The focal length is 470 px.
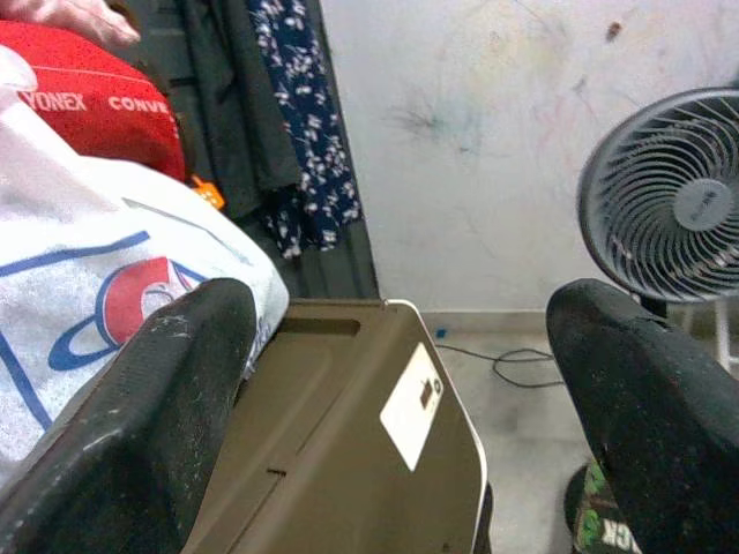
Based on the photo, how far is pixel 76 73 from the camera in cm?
38.2

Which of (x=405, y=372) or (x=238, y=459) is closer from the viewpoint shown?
(x=238, y=459)

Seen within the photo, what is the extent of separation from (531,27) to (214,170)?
900mm

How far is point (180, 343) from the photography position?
6.9 centimetres

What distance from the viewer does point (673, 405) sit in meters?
0.06

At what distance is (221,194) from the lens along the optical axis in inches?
34.81

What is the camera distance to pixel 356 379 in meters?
0.33

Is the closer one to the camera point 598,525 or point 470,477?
point 470,477

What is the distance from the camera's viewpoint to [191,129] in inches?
32.52

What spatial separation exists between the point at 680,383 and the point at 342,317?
36.2cm

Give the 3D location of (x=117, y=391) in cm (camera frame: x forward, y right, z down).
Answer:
(6.0, -3.2, 1.5)

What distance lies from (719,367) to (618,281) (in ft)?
2.07

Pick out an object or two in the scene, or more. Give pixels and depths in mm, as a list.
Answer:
- white label (412, 405): 366 mm

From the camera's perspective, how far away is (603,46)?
46.94 inches

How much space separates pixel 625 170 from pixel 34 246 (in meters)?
0.61

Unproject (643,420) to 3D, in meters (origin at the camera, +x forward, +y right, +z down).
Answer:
(0.068, 0.039, 0.021)

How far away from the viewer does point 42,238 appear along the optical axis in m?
0.25

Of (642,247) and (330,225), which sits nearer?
(642,247)
